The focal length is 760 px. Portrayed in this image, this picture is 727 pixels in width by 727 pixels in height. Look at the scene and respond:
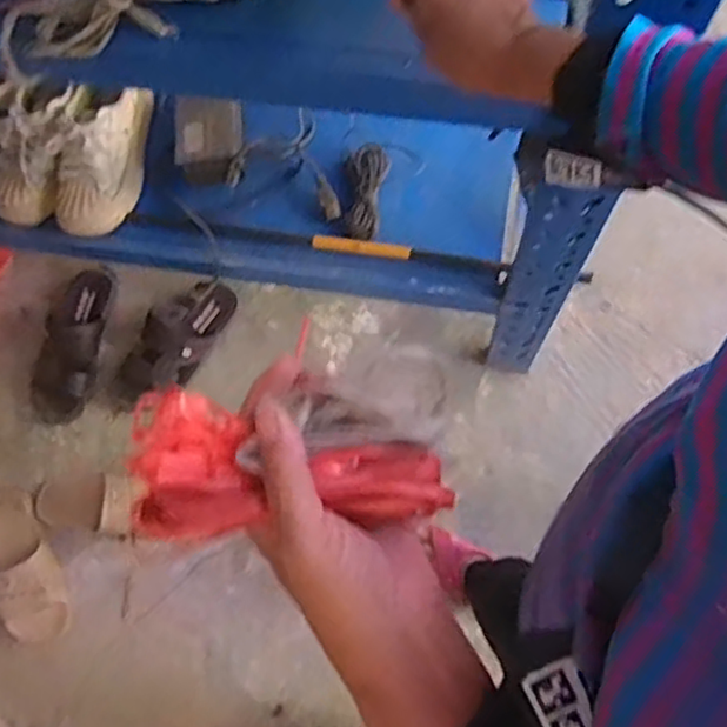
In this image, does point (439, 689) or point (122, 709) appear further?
point (122, 709)

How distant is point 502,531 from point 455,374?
268 millimetres

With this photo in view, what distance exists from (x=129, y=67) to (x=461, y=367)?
0.81m

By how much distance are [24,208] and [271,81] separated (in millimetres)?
558

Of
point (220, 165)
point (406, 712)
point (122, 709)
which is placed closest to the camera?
point (406, 712)

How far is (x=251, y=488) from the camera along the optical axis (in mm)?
330

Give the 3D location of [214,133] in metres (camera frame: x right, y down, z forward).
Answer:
(-0.199, -0.312, 1.028)

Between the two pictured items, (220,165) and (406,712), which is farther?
(220,165)

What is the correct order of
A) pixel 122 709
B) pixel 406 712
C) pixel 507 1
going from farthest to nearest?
pixel 122 709 → pixel 507 1 → pixel 406 712

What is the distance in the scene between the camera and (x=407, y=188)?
1.03 m

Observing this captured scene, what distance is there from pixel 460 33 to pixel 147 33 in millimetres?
268

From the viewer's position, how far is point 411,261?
3.319 feet

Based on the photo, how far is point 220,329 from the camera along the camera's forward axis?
52.43 inches

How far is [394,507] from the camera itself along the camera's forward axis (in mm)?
328

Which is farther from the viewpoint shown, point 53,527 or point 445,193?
point 53,527

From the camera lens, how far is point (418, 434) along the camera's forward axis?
34.6cm

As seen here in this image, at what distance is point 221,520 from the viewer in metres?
0.32

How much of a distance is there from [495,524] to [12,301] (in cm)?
93.3

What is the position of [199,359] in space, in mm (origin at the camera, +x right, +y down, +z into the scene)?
(-275, -10, 1311)

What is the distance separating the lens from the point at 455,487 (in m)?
1.24

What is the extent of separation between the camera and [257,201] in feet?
3.46

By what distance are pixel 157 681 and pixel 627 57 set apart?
1166mm

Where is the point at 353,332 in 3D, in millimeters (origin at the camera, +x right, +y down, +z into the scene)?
(-15, -58, 1362)
